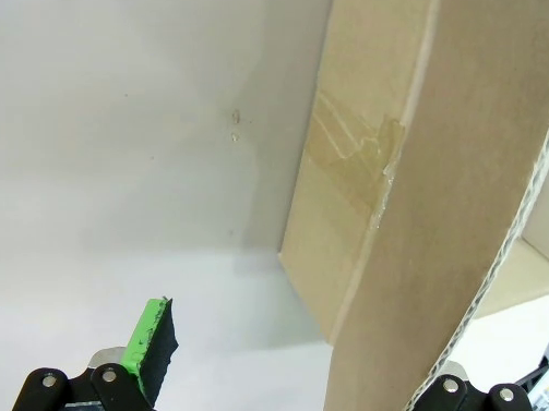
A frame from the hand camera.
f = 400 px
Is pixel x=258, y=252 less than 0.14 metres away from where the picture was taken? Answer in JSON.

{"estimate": false}

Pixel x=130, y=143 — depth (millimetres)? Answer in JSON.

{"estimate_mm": 242}

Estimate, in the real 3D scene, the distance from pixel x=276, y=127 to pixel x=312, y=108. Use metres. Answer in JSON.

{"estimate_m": 0.029}

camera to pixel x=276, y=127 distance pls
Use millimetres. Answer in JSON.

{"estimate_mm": 273}

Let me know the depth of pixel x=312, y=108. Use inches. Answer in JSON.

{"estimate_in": 10.7}

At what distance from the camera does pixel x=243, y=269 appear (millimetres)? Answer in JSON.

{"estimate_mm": 323}

